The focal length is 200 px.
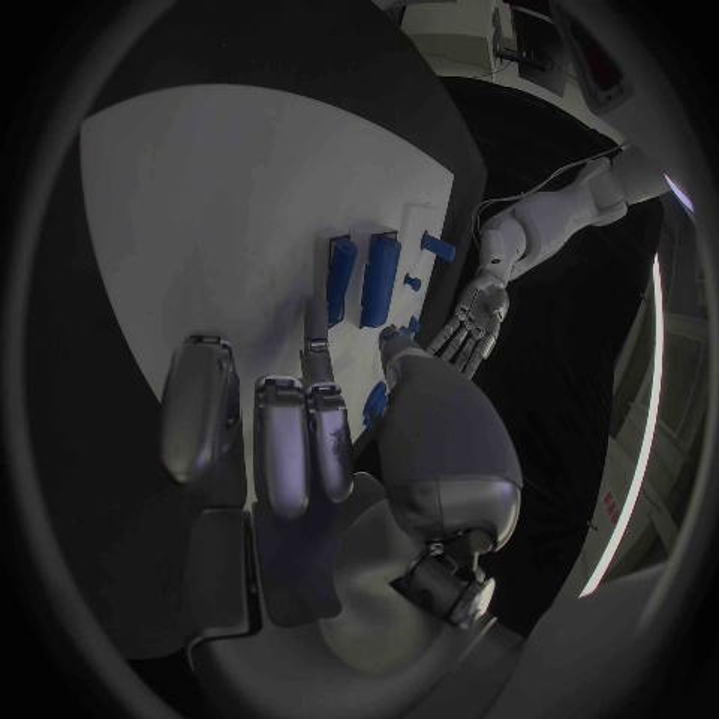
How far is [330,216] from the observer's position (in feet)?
0.411

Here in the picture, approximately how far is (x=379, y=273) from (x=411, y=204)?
0.106m

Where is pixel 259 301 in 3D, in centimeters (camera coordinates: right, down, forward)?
(-5.7, -2.7, 11.2)

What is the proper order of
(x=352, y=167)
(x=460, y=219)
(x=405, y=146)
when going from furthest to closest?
1. (x=460, y=219)
2. (x=405, y=146)
3. (x=352, y=167)

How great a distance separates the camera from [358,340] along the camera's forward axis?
0.760ft

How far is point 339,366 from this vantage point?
0.661 feet

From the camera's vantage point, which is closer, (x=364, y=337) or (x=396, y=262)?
(x=396, y=262)

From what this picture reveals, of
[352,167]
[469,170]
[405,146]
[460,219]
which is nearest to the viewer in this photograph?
[352,167]

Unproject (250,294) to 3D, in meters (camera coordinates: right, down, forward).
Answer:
(-0.060, -0.029, 0.105)

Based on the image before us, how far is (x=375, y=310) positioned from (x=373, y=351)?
11.5 centimetres

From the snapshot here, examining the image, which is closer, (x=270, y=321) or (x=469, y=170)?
(x=270, y=321)

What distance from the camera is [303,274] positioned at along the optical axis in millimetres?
130

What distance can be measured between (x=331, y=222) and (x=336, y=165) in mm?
32

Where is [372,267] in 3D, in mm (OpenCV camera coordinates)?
(14, -56, 150)

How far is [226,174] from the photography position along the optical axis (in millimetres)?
67

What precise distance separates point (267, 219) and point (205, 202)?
0.034m

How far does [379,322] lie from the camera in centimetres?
17.6

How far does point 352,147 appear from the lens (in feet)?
0.361

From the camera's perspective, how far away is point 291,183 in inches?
3.68

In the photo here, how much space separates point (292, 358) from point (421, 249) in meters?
0.203

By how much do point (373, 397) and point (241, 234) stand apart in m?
0.286

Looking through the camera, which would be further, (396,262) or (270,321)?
(396,262)

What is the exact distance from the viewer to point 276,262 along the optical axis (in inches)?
4.33
